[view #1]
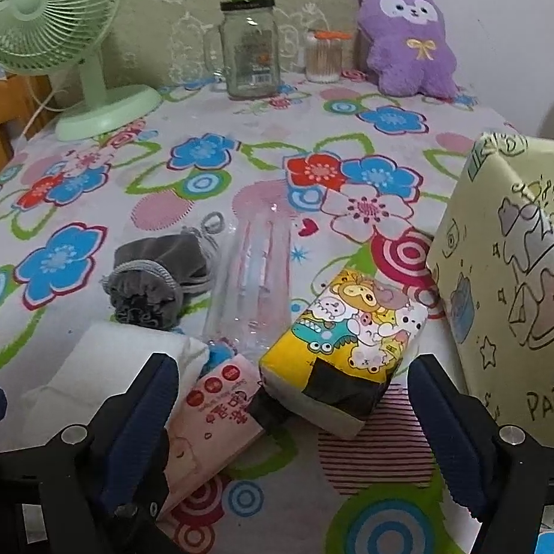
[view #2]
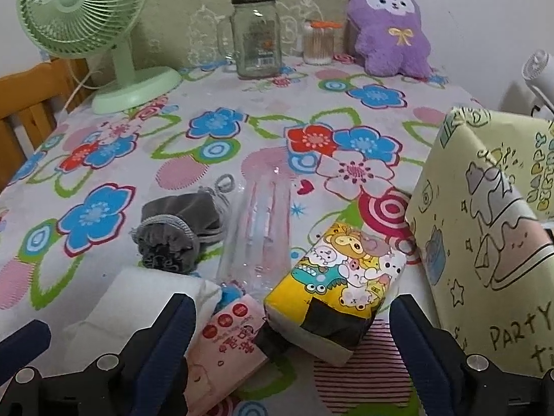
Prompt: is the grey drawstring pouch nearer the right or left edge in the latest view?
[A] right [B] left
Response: [B] left

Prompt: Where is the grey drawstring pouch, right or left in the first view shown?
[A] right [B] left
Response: [B] left

